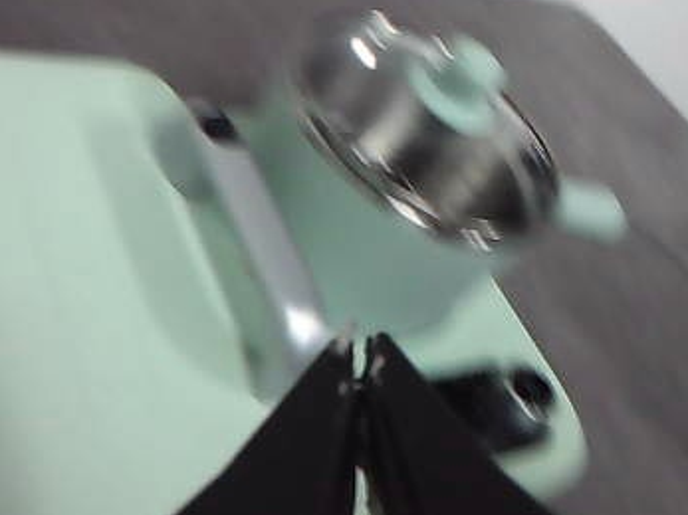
The gripper's remaining advance to be level with the lid is 31 centimeters.
